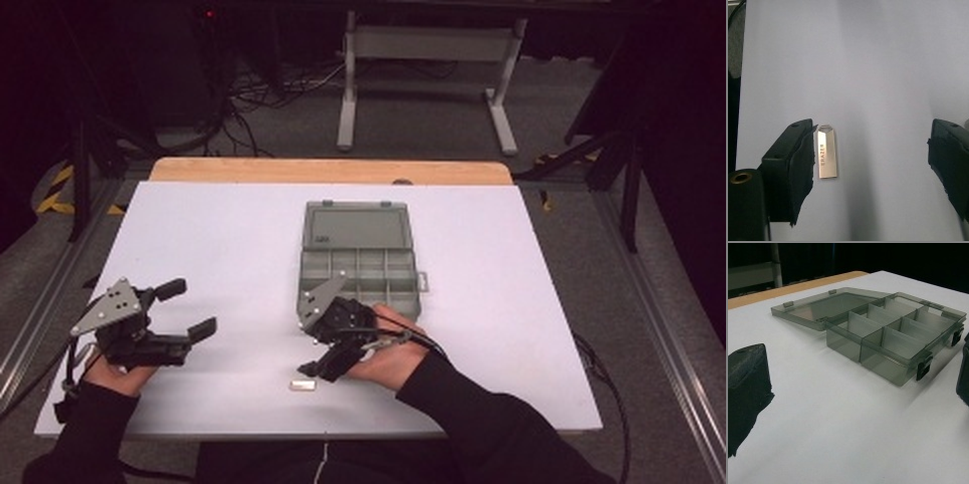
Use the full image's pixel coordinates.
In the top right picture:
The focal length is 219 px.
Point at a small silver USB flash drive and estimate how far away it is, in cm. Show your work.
Position in the image: (825, 152)
Opposite edges: (825, 125), (828, 178)
Size in pixels = √((828 - 825)² + (178 - 125)²) = 53 px
Real size ≈ 3.8 cm
Distance = focal length × real size / size in pixels = 219 × 3.8 / 53 = 15.7 cm
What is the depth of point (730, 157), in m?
0.172
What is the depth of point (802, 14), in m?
0.198
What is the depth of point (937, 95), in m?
0.174
